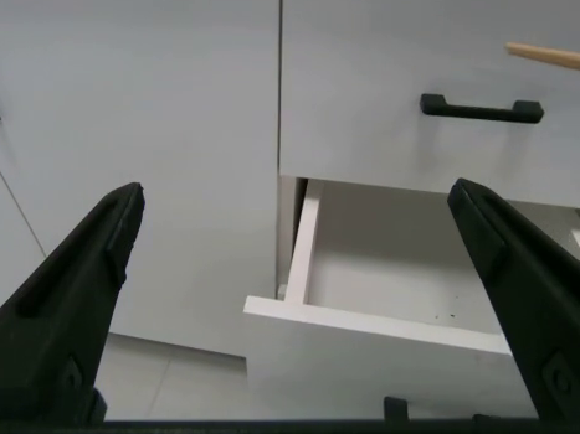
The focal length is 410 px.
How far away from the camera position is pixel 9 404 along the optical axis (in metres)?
0.063

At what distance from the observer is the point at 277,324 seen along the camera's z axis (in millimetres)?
334

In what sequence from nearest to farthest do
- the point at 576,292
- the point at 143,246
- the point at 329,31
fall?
the point at 576,292, the point at 329,31, the point at 143,246

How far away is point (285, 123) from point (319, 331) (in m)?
0.206

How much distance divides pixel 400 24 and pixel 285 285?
1.192ft

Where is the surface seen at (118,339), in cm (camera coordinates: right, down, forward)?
(-35.0, 24.9, 80.7)

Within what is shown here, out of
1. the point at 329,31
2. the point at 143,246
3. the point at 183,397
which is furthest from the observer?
the point at 183,397

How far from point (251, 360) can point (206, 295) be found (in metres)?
0.250

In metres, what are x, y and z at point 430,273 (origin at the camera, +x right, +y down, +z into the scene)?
(0.196, 0.079, 0.578)

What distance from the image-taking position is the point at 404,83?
0.371 meters

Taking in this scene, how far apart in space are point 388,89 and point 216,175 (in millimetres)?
206

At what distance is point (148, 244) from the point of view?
55.6 centimetres

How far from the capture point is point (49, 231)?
57.1cm

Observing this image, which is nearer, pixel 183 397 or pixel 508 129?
pixel 508 129

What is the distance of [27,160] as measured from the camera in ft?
1.605

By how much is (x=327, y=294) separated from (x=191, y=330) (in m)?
0.270

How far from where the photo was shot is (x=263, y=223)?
501 millimetres

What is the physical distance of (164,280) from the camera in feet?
1.976

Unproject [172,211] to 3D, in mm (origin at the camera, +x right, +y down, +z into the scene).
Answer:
(-151, -7, 509)

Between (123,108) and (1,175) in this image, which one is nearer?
(123,108)

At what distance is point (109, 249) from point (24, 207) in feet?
1.817

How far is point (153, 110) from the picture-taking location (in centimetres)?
42.0

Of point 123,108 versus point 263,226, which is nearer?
point 123,108
